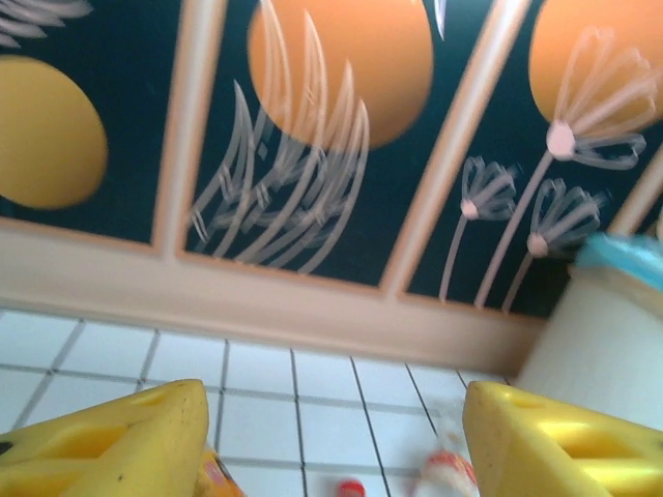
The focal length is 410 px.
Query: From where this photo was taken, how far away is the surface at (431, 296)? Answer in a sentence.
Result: The distance from the camera to the surface at (431, 296) is 687 millimeters.
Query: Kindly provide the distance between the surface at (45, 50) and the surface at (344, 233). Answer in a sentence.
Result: The straight-line distance between the surface at (45, 50) and the surface at (344, 233) is 423 millimeters.
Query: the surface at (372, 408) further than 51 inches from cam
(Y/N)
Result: N
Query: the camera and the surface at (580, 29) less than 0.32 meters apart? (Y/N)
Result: N
